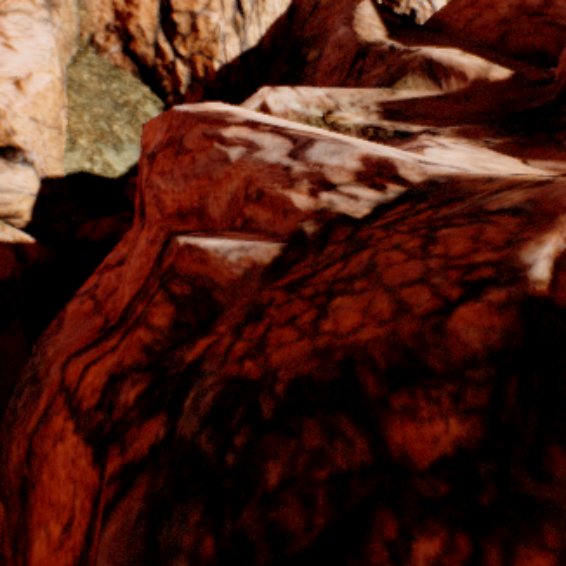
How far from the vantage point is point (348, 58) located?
69.2ft

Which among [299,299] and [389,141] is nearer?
[299,299]

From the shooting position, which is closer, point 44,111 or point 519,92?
point 519,92

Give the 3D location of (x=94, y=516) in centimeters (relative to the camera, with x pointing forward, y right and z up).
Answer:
(663, -192, -238)

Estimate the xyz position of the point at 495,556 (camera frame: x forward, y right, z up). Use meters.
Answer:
(3.97, 1.48, -1.83)

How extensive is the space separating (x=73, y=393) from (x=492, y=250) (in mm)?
5980

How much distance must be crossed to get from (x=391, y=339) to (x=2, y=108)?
52.1ft

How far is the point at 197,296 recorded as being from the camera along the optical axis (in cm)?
704

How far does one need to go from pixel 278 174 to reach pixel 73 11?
18.5m

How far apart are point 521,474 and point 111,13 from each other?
2399 cm

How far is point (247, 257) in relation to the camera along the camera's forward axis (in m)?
7.07

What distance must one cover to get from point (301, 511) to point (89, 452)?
340 cm

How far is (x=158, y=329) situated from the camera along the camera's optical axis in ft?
23.0

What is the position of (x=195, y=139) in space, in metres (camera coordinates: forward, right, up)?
(9.20, -1.42, 2.42)

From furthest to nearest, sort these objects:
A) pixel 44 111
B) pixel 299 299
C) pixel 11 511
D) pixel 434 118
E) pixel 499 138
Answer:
pixel 44 111, pixel 434 118, pixel 499 138, pixel 11 511, pixel 299 299

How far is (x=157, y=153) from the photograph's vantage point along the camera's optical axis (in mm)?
10228

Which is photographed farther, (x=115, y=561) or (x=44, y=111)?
(x=44, y=111)

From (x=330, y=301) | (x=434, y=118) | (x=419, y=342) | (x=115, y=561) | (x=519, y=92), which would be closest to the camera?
(x=419, y=342)

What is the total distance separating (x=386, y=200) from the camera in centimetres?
725

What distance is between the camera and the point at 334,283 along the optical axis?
5.80 meters

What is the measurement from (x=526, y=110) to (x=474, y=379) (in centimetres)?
1352

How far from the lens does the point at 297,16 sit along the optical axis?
89.9ft

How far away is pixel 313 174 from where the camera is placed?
25.8 ft
